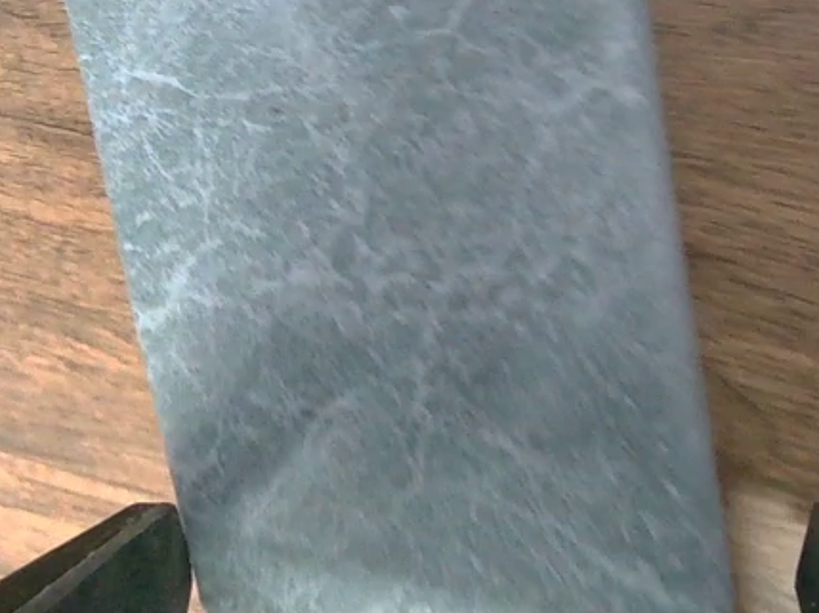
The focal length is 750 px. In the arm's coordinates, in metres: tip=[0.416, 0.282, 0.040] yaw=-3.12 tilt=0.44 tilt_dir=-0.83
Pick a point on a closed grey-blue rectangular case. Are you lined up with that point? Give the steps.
Closed grey-blue rectangular case: at (390, 205)
Where the gripper would land: (493, 549)
Offset right in the image ≈ -0.007 m
Offset up in the image ≈ 0.043 m
Image right, in the arm's axes = (cos(yaw), sin(yaw)) = (cos(-3.12), sin(-3.12)) = (-1.000, -0.022)
Image up, in the arm's axes = (-sin(yaw), cos(yaw)) = (0.022, -1.000)
Move = offset right · image right + offset up · image up = -0.007 · (-1.000, -0.022) + 0.043 · (0.022, -1.000) = (0.008, -0.043) m
Goal = tip + move = (0.416, 0.282) + (0.008, -0.043) = (0.424, 0.239) m
Distance to move = √(0.008² + (-0.043)²) = 0.044 m
Lined up (within 0.02 m)? 0.044 ≥ 0.02, so no
